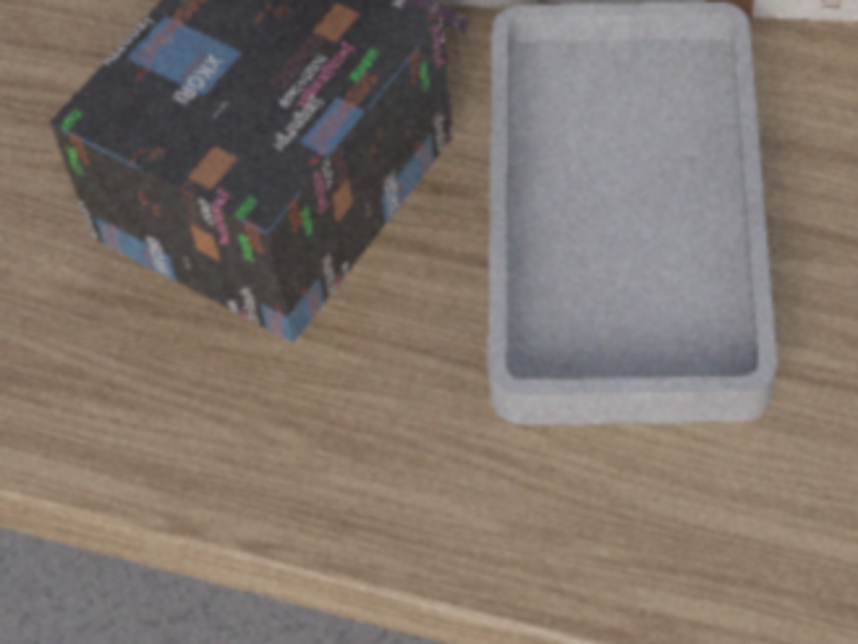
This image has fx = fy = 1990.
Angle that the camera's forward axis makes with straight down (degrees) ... 32°
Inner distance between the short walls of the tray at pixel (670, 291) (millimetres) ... 161 mm
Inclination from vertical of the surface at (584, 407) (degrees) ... 1°
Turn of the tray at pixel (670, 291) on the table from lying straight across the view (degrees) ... 88°
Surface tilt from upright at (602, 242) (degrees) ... 90°
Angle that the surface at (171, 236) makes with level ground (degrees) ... 90°
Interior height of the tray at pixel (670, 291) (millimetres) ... 15 mm
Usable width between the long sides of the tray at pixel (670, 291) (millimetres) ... 86 mm
